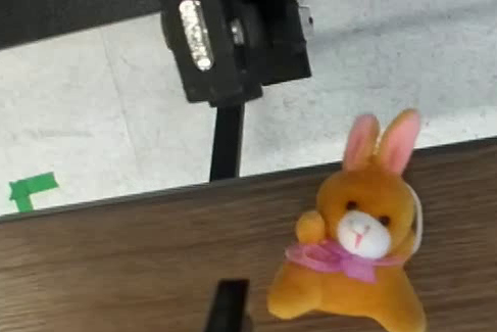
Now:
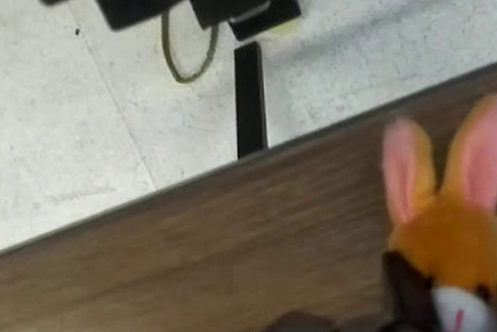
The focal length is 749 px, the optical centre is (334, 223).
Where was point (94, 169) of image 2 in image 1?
[77, 111]
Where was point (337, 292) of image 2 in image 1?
hidden
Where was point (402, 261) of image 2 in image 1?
moved
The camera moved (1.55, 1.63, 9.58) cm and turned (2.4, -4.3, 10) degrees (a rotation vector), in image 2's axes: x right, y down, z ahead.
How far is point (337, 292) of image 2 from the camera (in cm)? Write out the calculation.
In image 1: hidden, so can't triangulate
Depth ≈ 21.3 cm
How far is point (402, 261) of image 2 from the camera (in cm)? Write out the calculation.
In image 1: it moved, so can't triangulate
Depth ≈ 16.5 cm
